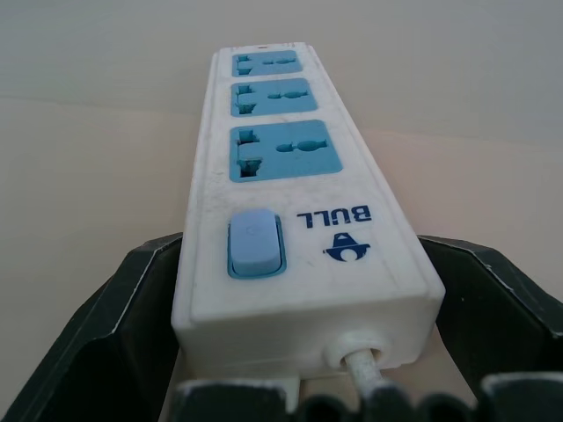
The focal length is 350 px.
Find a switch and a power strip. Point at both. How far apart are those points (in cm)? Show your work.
Switch: at (255, 250), depth ≈ 7.3 cm
Power strip: at (305, 270), depth ≈ 7.2 cm
Offset across the image ≈ 1.1 cm
Depth offset = 7.3 - 7.2 = 0.1 cm
Total distance = √(offset across the image² + depth offset²) = √(1.1² + 0.1²) = 1.1 cm
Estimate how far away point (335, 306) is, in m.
0.066
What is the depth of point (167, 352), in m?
0.074
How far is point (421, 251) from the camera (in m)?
0.075
